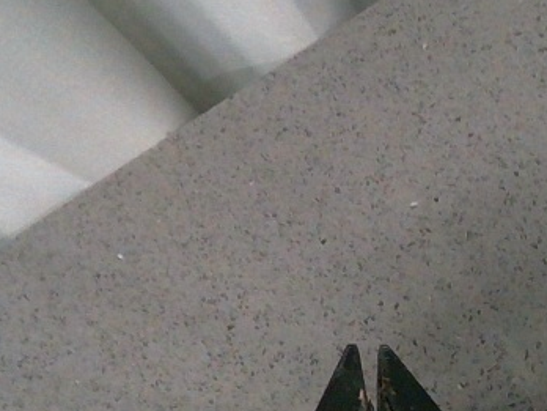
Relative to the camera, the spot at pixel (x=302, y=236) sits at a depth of 0.301 metres.
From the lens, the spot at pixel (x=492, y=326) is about 0.247 metres away.
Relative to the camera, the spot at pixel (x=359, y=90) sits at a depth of 0.319 metres.
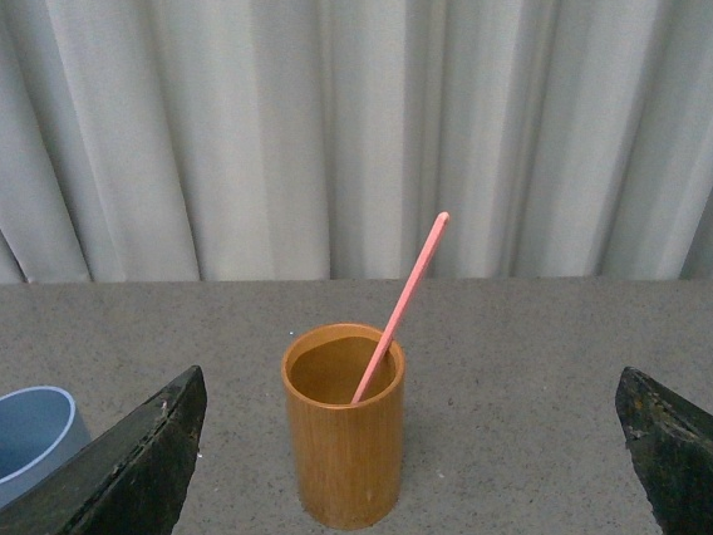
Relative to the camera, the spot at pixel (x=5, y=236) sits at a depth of 0.605 metres.
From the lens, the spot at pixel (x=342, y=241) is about 0.668 metres away.
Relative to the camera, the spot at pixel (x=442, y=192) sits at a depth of 0.646 metres.
